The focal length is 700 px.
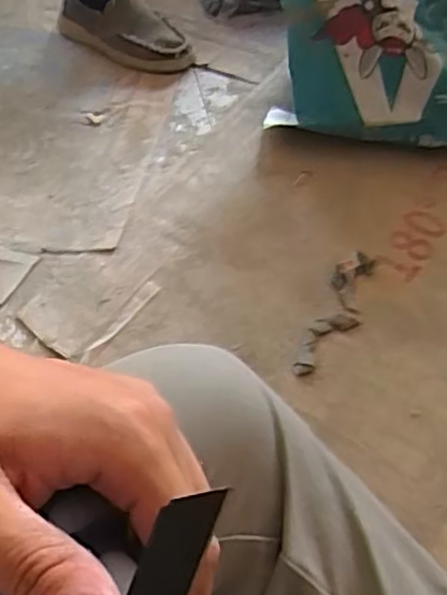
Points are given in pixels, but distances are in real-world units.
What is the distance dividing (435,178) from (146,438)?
920mm

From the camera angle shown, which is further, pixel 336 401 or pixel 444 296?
pixel 444 296

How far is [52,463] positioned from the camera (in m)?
0.211

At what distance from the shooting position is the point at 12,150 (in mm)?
1067

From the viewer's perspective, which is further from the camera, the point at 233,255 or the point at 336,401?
the point at 233,255

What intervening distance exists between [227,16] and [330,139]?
0.390 metres

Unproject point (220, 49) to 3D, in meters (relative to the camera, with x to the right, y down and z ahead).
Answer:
(-0.006, -0.445, 1.253)

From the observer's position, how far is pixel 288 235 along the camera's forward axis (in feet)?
3.188

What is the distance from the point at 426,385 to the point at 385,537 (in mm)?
377

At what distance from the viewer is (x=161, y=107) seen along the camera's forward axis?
1.137 m

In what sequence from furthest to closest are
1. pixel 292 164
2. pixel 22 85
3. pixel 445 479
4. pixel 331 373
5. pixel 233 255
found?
pixel 22 85, pixel 292 164, pixel 233 255, pixel 331 373, pixel 445 479

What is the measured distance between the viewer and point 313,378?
83.8 centimetres

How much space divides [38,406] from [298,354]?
65.9 cm

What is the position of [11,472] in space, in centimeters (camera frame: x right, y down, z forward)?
(-6.4, 5.3, 20.9)

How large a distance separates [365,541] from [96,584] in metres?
0.303

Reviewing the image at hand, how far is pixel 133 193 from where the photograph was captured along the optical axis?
1020 millimetres

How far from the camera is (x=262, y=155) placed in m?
1.072

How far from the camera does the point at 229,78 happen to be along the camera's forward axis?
46.79 inches

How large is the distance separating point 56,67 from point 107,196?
0.360 m

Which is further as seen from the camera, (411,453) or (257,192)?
(257,192)

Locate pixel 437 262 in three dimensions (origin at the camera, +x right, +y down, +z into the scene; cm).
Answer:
(28.5, -4.7, 95.8)

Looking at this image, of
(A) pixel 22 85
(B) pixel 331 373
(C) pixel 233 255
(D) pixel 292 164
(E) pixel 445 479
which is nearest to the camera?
(E) pixel 445 479

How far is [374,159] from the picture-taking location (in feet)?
3.485
